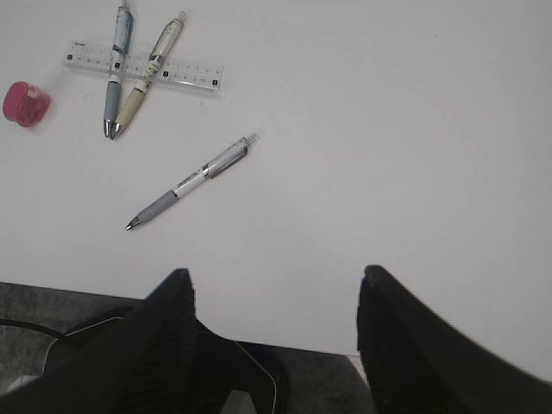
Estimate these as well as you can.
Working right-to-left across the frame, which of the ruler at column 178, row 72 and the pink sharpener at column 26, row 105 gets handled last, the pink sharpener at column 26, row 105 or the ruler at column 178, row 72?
The pink sharpener.
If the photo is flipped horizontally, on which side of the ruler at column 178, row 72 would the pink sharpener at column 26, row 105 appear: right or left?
Right.
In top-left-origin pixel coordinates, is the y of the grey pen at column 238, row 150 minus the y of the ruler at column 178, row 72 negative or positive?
Positive.
